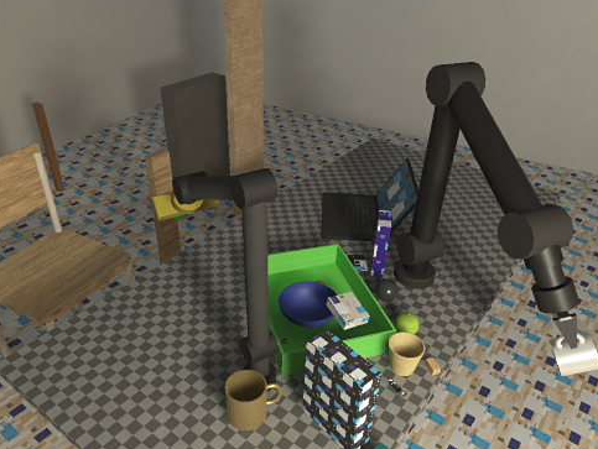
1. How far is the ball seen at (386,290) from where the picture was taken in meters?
1.41 m.
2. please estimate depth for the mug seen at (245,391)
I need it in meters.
1.13 m.
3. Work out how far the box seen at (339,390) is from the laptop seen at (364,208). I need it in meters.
1.00 m.
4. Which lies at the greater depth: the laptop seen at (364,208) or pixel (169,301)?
The laptop seen at (364,208).
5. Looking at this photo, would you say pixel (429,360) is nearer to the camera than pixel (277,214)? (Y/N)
Y.
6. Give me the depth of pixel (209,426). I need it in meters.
1.08 m.
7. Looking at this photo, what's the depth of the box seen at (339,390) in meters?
0.97 m.
